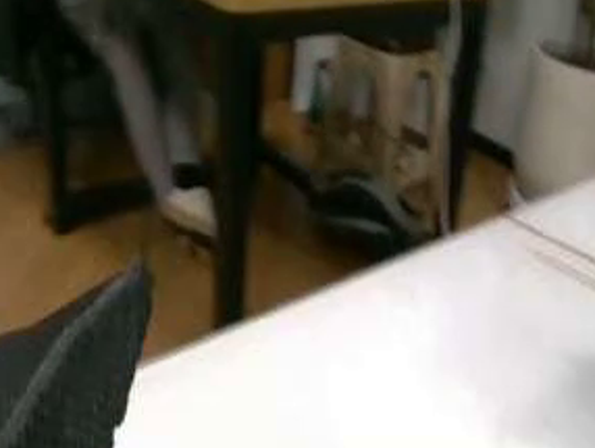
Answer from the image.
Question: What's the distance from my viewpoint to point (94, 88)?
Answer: 237.8 cm, roughly.

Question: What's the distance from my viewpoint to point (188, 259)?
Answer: 208.0 cm, roughly.

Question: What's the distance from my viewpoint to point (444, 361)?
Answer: 39.2 cm, roughly.

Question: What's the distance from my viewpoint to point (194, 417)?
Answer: 33.9 cm, roughly.

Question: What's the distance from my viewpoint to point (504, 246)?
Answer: 50.9 cm, roughly.

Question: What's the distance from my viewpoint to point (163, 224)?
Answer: 220.9 cm, roughly.

